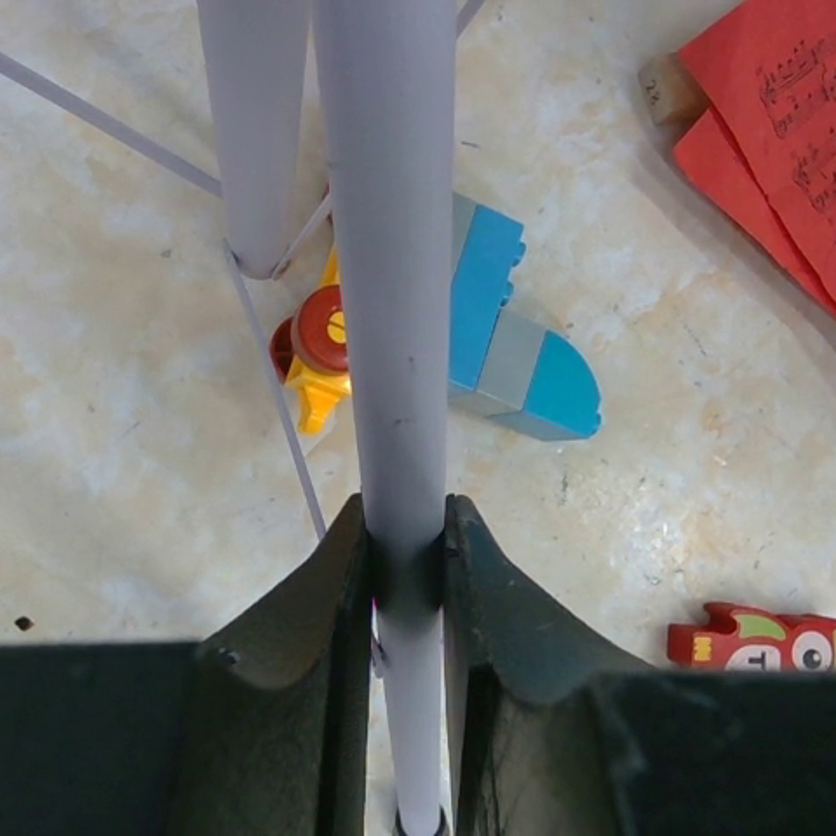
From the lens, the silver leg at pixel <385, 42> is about 7 centimetres away.
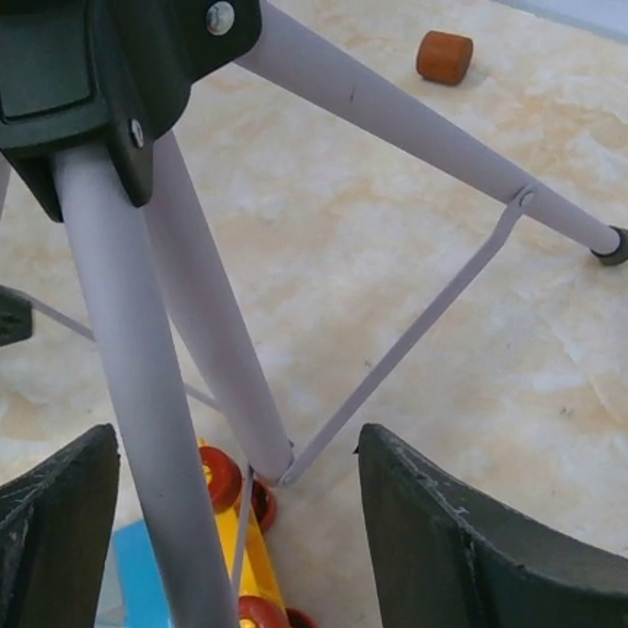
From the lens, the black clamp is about 9 centimetres away.
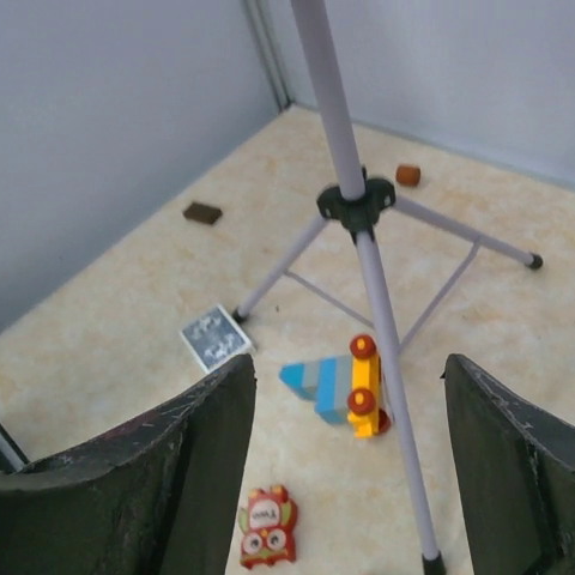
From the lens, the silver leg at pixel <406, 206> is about 43 centimetres away.
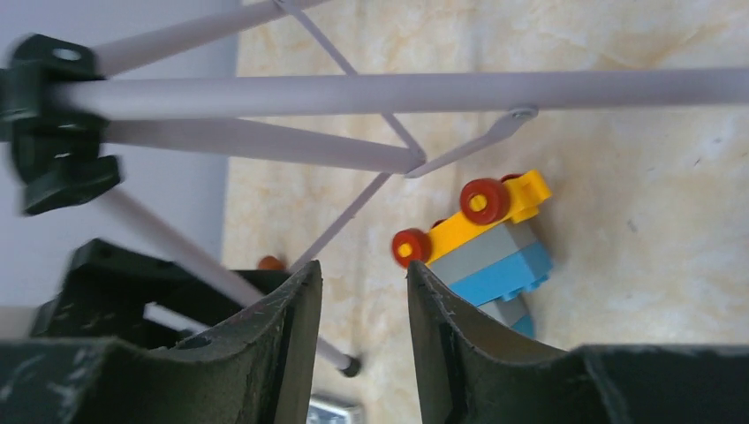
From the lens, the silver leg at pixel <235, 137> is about 17 centimetres away.
